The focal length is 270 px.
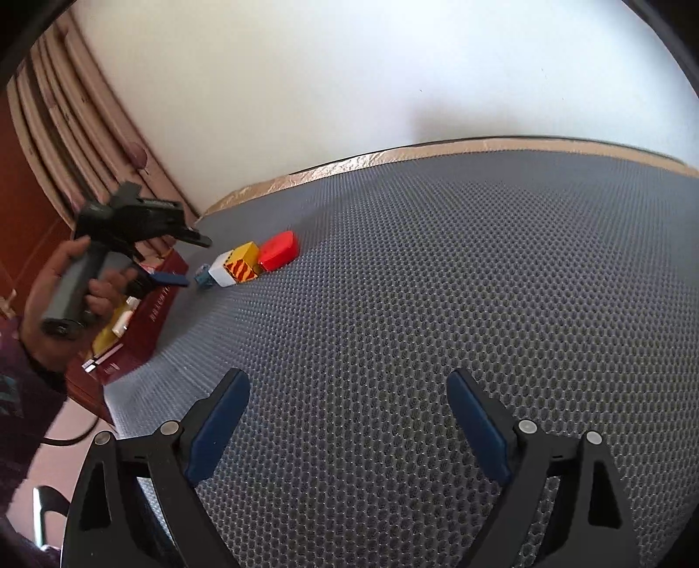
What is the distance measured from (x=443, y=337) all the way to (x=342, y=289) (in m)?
0.095

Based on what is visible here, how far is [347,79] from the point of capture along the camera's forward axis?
0.355 meters

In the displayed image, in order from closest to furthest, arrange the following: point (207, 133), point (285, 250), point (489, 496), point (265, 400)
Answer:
point (489, 496), point (265, 400), point (285, 250), point (207, 133)

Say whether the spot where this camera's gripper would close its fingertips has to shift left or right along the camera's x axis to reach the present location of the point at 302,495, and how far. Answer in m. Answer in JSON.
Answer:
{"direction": "left", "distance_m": 0.027}

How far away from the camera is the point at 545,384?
0.351 feet

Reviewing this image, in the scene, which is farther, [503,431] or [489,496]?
[489,496]

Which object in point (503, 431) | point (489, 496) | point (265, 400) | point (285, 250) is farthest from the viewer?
point (285, 250)

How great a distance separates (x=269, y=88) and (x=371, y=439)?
60.0cm

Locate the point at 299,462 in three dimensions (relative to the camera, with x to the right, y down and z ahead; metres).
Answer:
(-0.029, 0.100, 0.137)

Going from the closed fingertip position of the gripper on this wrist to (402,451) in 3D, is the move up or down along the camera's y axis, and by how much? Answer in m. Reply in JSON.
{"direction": "down", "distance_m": 0.044}

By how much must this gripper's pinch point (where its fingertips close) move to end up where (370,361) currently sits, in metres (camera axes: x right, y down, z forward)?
(0.013, 0.005, 0.035)

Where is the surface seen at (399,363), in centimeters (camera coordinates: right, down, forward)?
(3.1, 4.1, 15.8)

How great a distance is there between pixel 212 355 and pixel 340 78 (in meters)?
0.470

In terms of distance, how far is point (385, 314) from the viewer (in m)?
0.184

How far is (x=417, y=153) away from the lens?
35.3cm

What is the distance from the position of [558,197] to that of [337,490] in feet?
0.940

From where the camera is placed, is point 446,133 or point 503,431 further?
point 446,133

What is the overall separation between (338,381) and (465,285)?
0.105 m

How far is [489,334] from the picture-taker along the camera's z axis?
0.141 m

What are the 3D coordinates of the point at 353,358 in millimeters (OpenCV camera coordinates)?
(4, 40, 171)

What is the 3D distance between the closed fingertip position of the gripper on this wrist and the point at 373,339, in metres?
0.048

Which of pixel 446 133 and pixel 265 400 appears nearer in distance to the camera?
pixel 265 400

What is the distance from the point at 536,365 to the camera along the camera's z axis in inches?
4.54

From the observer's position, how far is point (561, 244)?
151mm

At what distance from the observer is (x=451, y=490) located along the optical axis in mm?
95

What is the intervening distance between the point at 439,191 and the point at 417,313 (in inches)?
6.20

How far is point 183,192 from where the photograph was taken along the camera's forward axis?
842 mm
